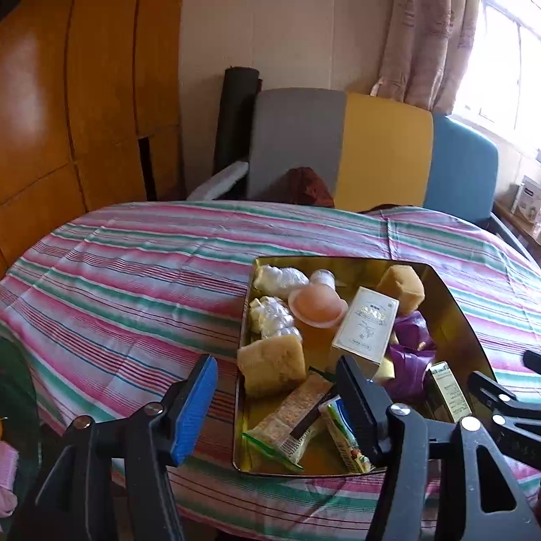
### narrower than 10 cm, the yellow sponge near (271,363)?
Yes.

### Of the gold tray and the yellow sponge near (271,363), which is a longer way from the camera?
The gold tray.

